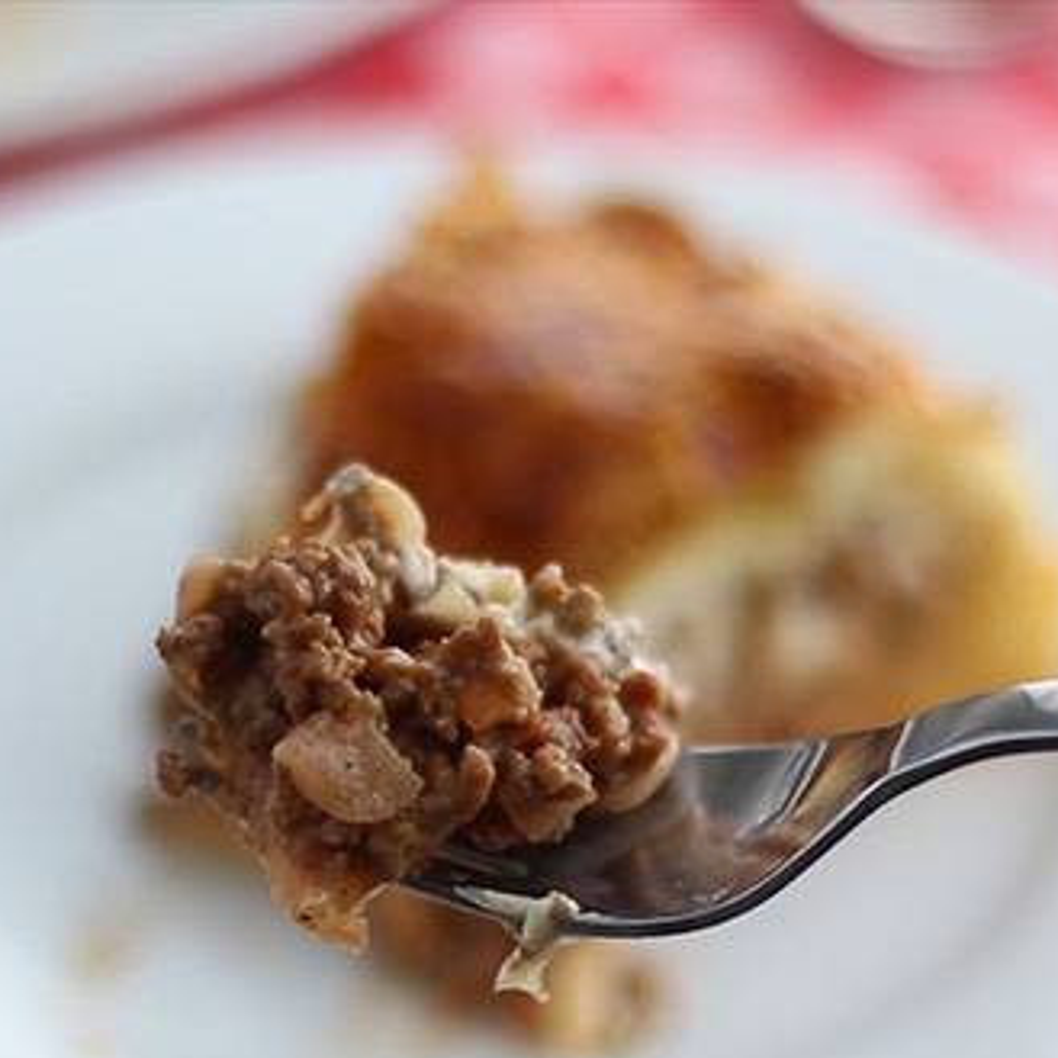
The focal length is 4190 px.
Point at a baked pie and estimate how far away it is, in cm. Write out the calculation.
Location: (686, 493)
Opposite edges: (384, 262), (937, 699)
Size in pixels = sqrt((937 - 384)**2 + (699 - 262)**2) = 705 px
True size ~ 10.5 cm
Depth = focal length * true size / size in pixels = 4190 * 10.5 / 705 = 62.4 cm
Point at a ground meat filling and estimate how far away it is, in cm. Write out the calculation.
Location: (397, 705)
Opposite edges: (178, 686), (673, 725)
Size in pixels = sqrt((673 - 178)**2 + (725 - 686)**2) = 497 px
True size ~ 4.8 cm
Depth = focal length * true size / size in pixels = 4190 * 4.8 / 497 = 40.5 cm
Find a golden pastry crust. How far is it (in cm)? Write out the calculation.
Location: (577, 377)
Opposite edges: (313, 384), (905, 371)
Size in pixels = sqrt((905 - 313)**2 + (384 - 371)**2) = 592 px
True size ~ 8.7 cm
Depth = focal length * true size / size in pixels = 4190 * 8.7 / 592 = 61.6 cm
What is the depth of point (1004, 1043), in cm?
56.6
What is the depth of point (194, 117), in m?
0.761
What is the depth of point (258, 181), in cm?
70.1
